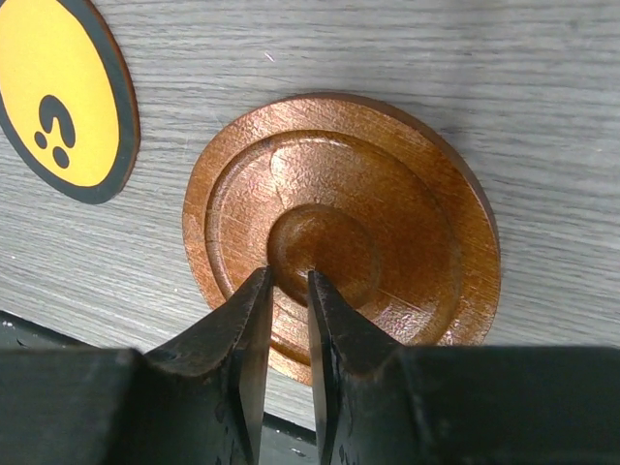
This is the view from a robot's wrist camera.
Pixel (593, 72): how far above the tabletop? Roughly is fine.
0 cm
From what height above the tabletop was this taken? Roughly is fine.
12 cm
